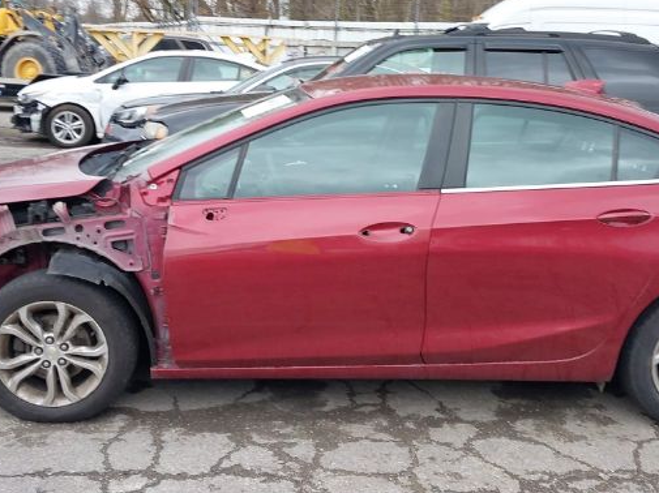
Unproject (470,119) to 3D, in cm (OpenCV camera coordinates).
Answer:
(66, -60, 382)

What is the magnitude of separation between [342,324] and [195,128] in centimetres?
143

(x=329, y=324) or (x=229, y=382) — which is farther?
(x=229, y=382)

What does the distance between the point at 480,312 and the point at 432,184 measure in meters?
0.62

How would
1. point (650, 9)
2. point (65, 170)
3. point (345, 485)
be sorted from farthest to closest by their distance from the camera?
point (650, 9) → point (65, 170) → point (345, 485)

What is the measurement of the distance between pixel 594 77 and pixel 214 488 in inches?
217

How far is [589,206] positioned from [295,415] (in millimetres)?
1712

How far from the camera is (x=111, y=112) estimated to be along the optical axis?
41.0ft

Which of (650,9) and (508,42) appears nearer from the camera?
(508,42)

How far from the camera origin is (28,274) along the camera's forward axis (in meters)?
3.85

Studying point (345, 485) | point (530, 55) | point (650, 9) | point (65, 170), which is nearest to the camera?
point (345, 485)

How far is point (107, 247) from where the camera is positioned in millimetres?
3786

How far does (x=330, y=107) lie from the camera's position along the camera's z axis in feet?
12.6

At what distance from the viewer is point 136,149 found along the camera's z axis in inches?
186

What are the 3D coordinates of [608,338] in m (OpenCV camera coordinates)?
(1.30, 0.43, 3.82)

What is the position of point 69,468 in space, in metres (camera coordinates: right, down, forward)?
(-1.08, 0.93, 3.56)

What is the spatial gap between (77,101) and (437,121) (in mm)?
9954

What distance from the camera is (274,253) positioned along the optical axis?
11.9 feet

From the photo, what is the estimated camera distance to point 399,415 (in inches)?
161

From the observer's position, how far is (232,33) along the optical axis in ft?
70.7

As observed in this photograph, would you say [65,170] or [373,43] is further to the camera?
[373,43]

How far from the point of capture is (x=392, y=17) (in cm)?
2339

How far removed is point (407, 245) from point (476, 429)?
3.26 ft
